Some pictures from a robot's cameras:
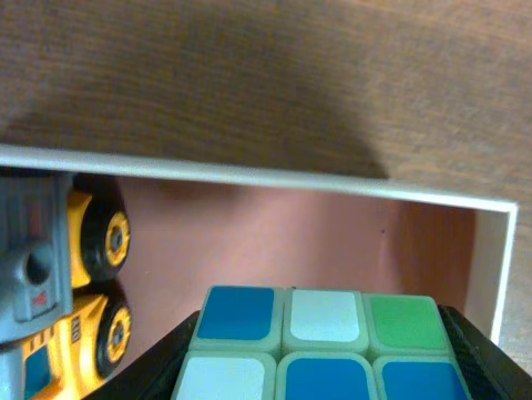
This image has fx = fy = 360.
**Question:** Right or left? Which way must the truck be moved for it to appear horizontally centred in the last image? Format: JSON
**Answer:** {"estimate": "right"}

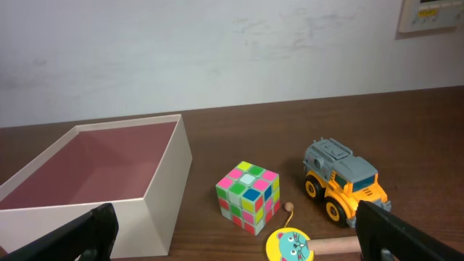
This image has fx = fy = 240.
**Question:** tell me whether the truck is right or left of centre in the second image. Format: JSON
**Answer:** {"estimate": "right"}

